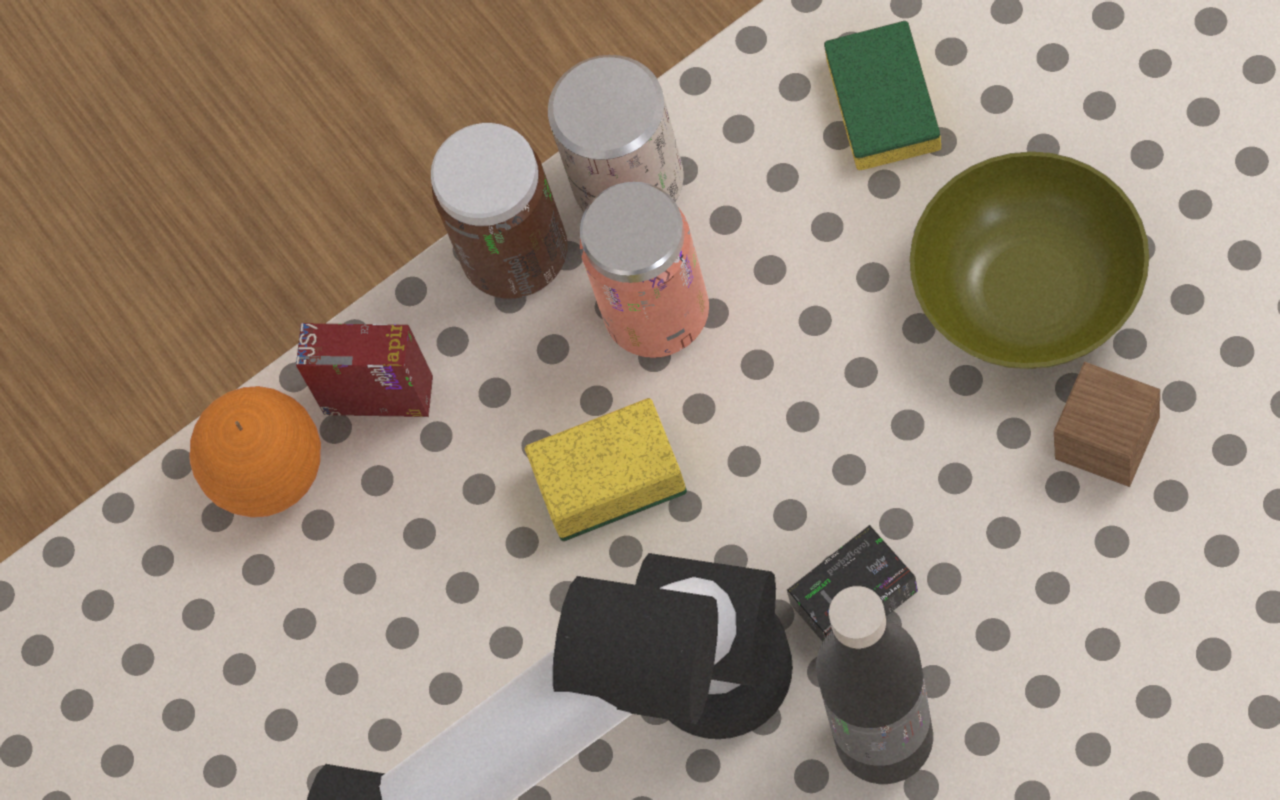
Please report the distance between the lens and the cube @ <1107, 424>.
2.04 metres.
Check: the bottle @ <873, 690> nearer than 4 metres to camera? Return a boolean.
True
So how far away from us is the can @ <613, 128> in this picture?
2.10 metres.
How far from the camera would you say the jar @ <498, 210> is?
2.07 metres.
Measure the bottle @ <873, 690> to the can @ <613, 128>, straight line.
0.42 metres.
Of the spot at <543, 763> and the spot at <793, 262>, which lies nearer to the camera?
The spot at <543, 763>.
Please estimate how far the cube @ <1107, 424> lies from the jar @ <498, 210>.
0.40 metres.
